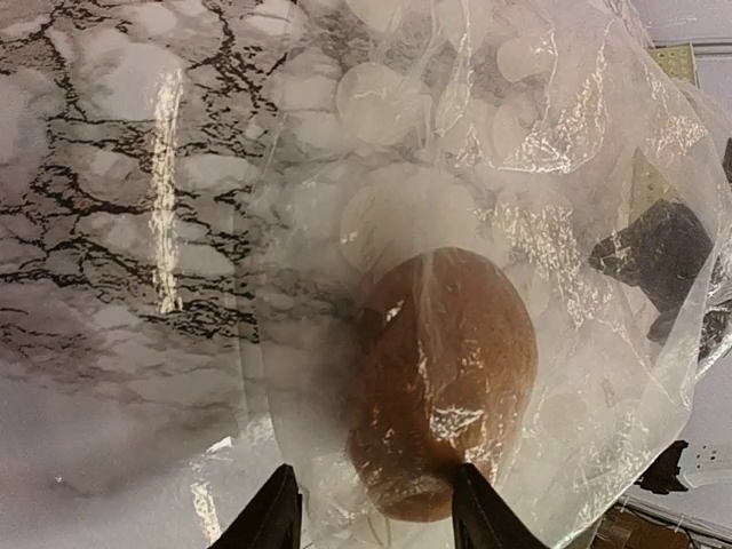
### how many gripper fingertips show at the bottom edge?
Two

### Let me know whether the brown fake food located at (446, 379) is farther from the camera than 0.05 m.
Yes.

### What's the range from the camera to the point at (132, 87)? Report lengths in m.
0.073 m.

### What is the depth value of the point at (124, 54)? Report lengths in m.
0.069 m.

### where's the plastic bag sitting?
It's on the marble-patterned surface.

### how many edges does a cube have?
A cube has 12 edges.

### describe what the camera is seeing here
A smooth brown rounded item in or under clear plastic on a white surface with dark marble veins, with two dark gripper tips at the bottom edge.

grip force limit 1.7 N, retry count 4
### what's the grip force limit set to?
1.7 N

